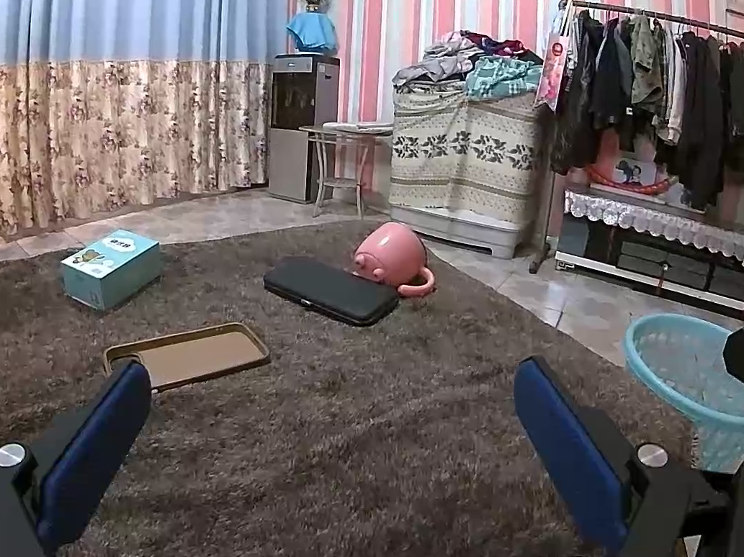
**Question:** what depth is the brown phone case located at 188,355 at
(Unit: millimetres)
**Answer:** 394 mm

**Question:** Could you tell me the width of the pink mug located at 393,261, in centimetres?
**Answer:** 10.1 cm

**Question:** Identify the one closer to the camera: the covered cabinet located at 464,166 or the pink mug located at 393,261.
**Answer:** The pink mug

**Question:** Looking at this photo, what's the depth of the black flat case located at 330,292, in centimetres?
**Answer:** 50.6 cm

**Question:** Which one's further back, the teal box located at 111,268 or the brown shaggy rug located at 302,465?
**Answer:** The teal box

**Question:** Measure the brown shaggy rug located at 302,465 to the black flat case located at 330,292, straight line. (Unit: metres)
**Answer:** 0.252 m

